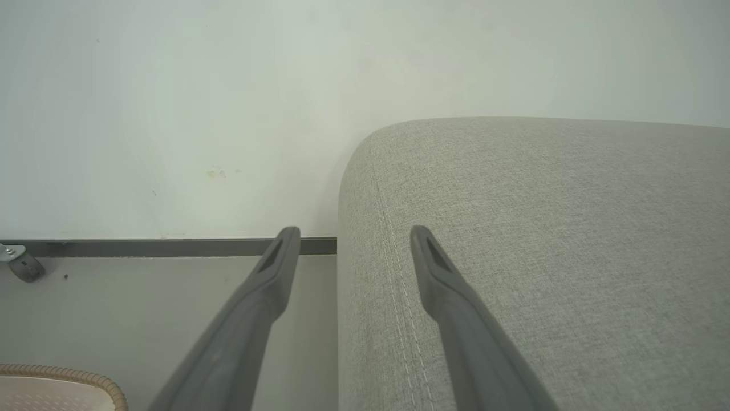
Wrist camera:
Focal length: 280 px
[request] What's the camera depth reading for the spot at pixel (x=159, y=266)? Answer in cm.
[reply] 58.9 cm
[request] At what distance from the camera does the spot at pixel (x=672, y=228) appear? Answer in cm.
[reply] 16.9 cm
[request] If you measured from the camera, would the spot at pixel (x=242, y=127) or the spot at pixel (x=291, y=33) be closer?
[reply] the spot at pixel (x=291, y=33)
[request] Is the spot at pixel (x=617, y=357) at less than 30 cm from the camera?
[reply] yes
[request] please estimate depth for the spot at pixel (x=669, y=199)
Answer in cm.
[reply] 19.3 cm
[request] Need depth of the spot at pixel (x=166, y=80) from the camera. Answer in cm.
[reply] 39.8 cm
